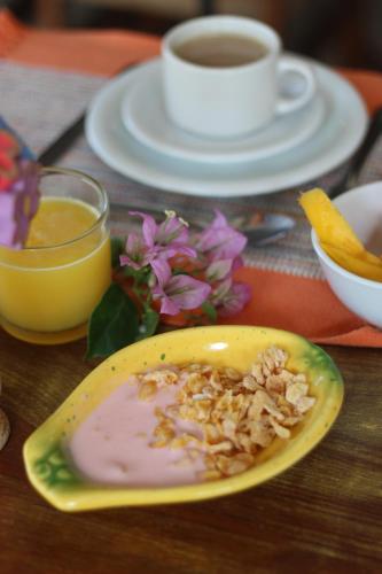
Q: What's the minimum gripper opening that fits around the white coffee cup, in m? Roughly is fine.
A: Around 0.08 meters
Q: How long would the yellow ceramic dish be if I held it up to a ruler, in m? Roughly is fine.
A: Around 0.17 meters
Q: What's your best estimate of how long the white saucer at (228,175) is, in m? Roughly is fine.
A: Around 0.18 meters
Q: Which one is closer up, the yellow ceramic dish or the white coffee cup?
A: The yellow ceramic dish
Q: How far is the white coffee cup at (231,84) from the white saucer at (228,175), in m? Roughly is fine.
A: Around 0.06 meters
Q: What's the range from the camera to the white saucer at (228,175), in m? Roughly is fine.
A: Around 0.90 meters
